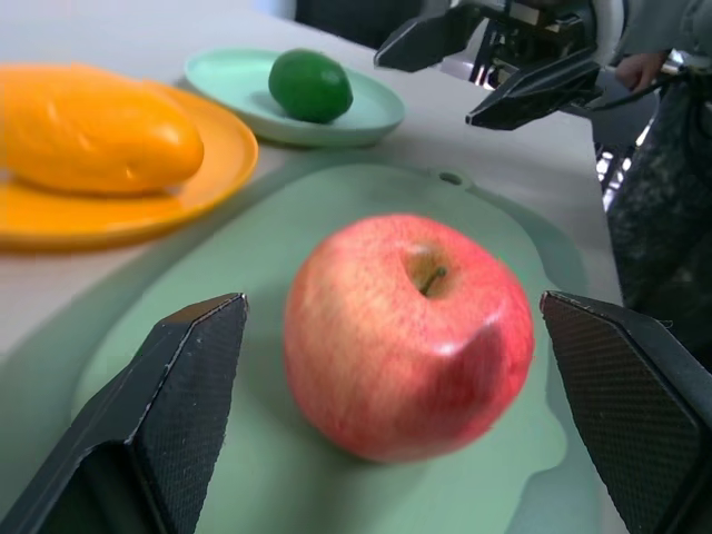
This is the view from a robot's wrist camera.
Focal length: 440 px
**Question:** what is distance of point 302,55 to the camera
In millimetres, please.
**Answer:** 325 millimeters

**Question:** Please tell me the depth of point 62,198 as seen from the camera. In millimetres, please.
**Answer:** 206 millimeters

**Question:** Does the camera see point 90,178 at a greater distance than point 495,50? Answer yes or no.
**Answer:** No

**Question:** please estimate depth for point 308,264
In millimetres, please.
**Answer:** 125 millimeters

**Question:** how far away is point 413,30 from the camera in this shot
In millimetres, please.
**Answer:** 237 millimeters

